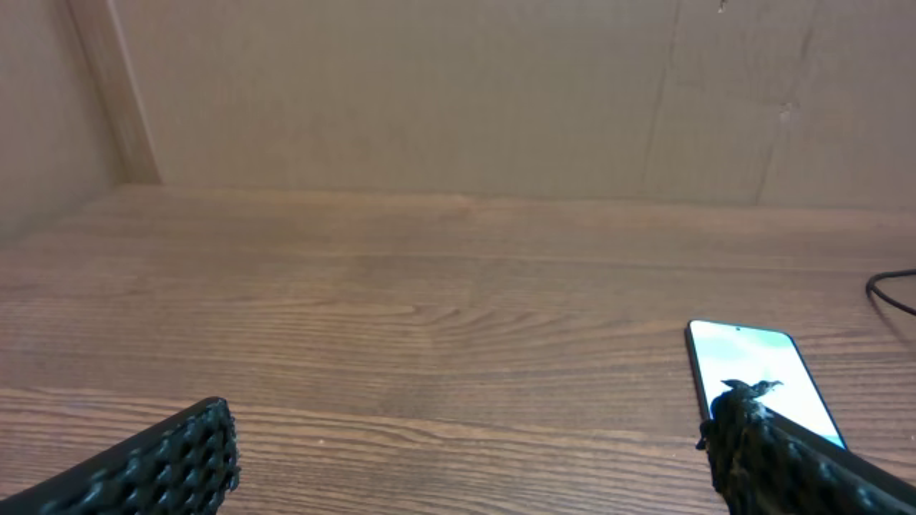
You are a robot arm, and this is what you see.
Give the distance from the end effector fingertips to the phone near <752, 355>. (in inches) A rough figure will do. Digits only.
Answer: 13
